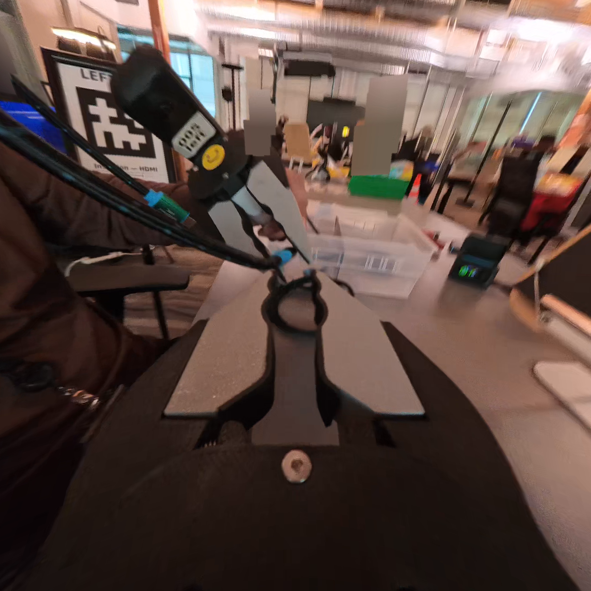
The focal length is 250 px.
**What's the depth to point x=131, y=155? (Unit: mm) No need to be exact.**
682

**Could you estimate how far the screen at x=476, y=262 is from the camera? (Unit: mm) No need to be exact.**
494

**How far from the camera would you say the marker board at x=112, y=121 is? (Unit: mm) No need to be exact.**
650

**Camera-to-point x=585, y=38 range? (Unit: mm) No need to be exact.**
3612

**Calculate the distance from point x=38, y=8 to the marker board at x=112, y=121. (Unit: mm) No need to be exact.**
5202

